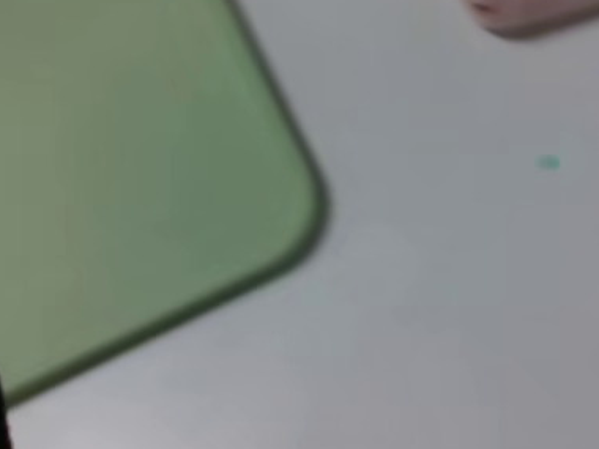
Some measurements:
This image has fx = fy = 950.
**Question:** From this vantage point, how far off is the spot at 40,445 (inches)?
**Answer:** Somewhere near 14.7 inches.

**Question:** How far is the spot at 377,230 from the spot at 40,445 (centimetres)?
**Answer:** My estimate is 15.0 centimetres.

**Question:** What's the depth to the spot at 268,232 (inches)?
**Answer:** That's 14.8 inches.

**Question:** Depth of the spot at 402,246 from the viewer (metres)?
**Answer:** It's 0.374 metres away.

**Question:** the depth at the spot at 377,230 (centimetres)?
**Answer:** That's 37.8 centimetres.

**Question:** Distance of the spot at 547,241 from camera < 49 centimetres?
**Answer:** Yes

